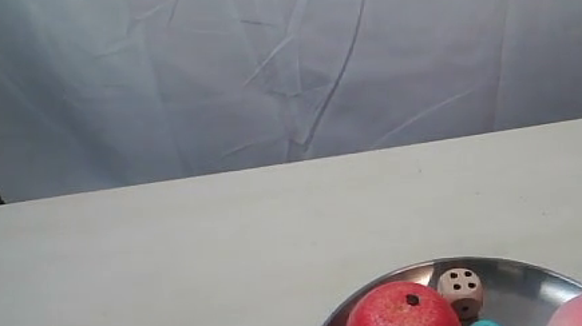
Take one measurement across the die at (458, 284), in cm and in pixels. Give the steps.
True size: about 3.9 cm
Endpoints: (448, 271), (478, 310)
Apparent size = sqrt((478 - 448)^2 + (310 - 271)^2) = 49 px
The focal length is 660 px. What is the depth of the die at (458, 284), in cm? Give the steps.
Distance = focal length * true size / apparent size = 660 * 3.9 / 49 = 52.5 cm
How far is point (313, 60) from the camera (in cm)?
79.0
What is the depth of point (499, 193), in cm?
64.7
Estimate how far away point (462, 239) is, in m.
0.59
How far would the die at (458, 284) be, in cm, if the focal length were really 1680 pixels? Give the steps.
Distance = focal length * true size / apparent size = 1680 * 3.9 / 49 = 133.7 cm
